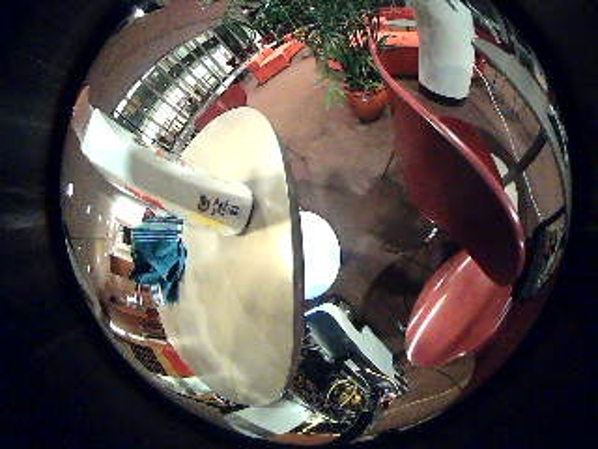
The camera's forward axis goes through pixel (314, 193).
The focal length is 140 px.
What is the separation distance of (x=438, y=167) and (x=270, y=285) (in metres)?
0.22

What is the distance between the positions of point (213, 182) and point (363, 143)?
1091 mm

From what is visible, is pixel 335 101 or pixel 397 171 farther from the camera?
pixel 335 101

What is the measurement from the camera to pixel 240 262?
0.14m

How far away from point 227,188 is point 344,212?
33.02 inches

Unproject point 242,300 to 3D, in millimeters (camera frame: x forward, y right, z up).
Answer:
(117, -83, -125)

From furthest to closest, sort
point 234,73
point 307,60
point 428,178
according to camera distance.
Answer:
point 234,73 → point 307,60 → point 428,178

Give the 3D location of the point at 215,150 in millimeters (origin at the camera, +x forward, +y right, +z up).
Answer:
(280, -236, 86)

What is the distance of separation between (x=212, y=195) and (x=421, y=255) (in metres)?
0.94

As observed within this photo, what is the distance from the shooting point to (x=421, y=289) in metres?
0.55

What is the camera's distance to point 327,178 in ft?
3.42

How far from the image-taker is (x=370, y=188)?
893mm

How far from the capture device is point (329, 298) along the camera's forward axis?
0.67 metres

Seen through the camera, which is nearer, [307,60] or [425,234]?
[425,234]

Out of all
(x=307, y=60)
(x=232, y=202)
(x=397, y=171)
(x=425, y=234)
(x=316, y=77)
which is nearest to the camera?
(x=232, y=202)

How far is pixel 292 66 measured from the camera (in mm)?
2504

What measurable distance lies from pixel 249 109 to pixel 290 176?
24.0 centimetres

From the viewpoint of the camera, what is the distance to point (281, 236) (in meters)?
0.13

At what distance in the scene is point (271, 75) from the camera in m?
2.66

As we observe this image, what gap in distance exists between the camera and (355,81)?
29.43 inches

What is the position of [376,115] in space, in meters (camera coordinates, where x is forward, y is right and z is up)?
(1.023, 0.487, 0.590)

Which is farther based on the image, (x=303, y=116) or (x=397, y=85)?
(x=303, y=116)

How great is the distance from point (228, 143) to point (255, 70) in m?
3.45
